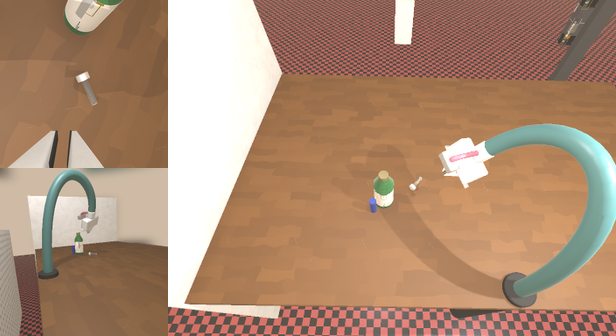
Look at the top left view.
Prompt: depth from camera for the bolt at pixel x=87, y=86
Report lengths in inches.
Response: About 10.3 inches from the camera.

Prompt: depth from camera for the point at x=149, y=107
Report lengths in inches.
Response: About 12.7 inches from the camera.

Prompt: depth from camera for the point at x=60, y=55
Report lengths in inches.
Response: About 10.5 inches from the camera.

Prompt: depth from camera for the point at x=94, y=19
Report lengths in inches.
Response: About 8.9 inches from the camera.

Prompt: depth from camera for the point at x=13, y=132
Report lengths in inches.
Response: About 9.2 inches from the camera.

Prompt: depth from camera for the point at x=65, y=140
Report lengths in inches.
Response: About 10.2 inches from the camera.

